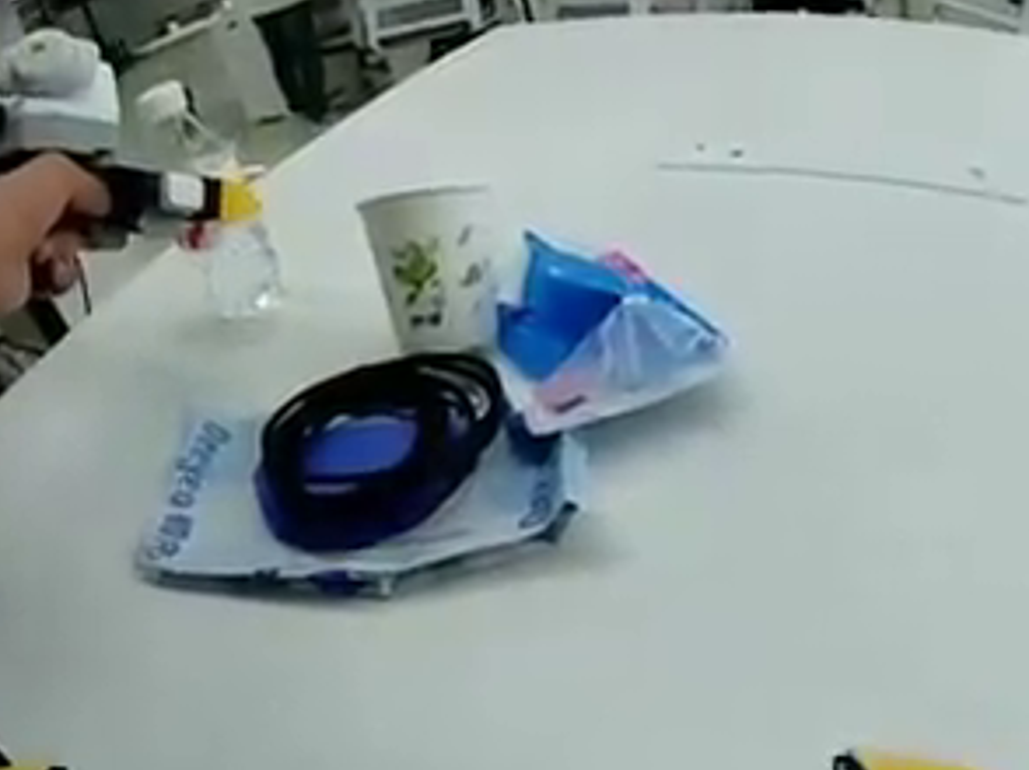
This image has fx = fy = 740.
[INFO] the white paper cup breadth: 0.056 m.
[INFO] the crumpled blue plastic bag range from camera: 0.289 m.
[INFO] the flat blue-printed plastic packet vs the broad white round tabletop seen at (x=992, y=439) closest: The broad white round tabletop.
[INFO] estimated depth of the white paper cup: 0.342 m.
